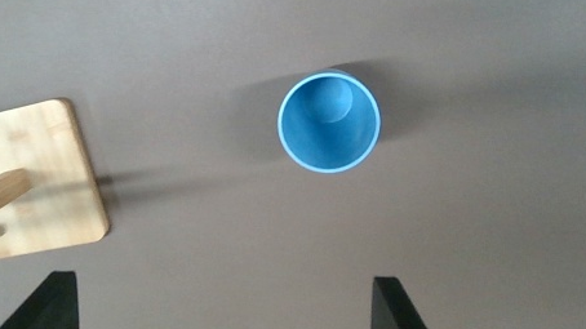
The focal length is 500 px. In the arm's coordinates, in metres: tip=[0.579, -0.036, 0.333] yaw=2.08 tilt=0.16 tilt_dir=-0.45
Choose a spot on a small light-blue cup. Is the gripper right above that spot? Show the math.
Small light-blue cup: at (328, 112)
Going straight down, the gripper lands at: (282, 140)
Error right in the picture ≈ 0.037 m
Error up in the picture ≈ 0.005 m
Picture right, in the arm's axes = (cos(yaw), sin(yaw)) = (cos(2.08), sin(2.08)) = (-0.487, 0.873)
Picture up, in the arm's axes = (-sin(yaw), cos(yaw)) = (-0.873, -0.487)
Move = error right * picture right + error up * picture up = 0.037 * (-0.487, 0.873) + 0.005 * (-0.873, -0.487) = (-0.022, 0.030) m
Goal = tip + move = (0.579, -0.036) + (-0.022, 0.030) = (0.557, -0.006) m
Length of the move = sqrt((-0.022)^2 + 0.030^2) = 0.037 m
Lined up (within 0.02 m)? 0.037 >= 0.02, so no
